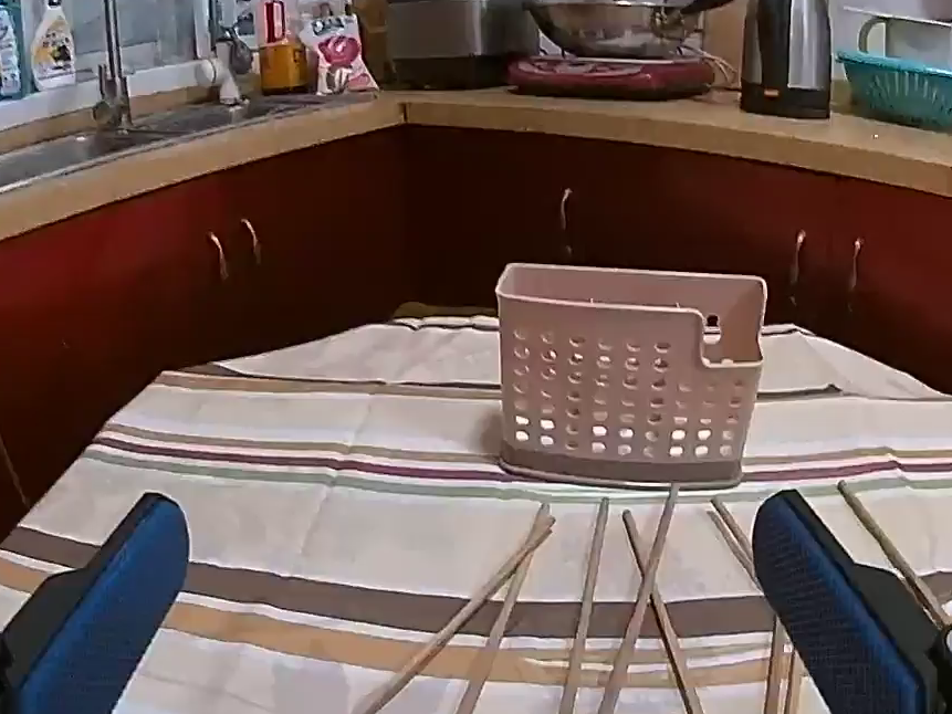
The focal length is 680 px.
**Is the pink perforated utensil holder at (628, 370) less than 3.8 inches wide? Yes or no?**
no

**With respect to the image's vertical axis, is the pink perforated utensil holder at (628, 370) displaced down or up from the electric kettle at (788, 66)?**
down

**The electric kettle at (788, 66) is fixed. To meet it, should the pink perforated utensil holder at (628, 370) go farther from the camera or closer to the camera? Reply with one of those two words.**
farther

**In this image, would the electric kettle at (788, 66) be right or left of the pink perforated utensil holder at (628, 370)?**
right

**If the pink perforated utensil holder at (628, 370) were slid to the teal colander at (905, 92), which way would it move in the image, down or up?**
up

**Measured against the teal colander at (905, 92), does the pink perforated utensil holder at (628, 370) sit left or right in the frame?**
left

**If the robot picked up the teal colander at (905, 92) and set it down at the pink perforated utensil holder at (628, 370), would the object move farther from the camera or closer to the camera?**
closer

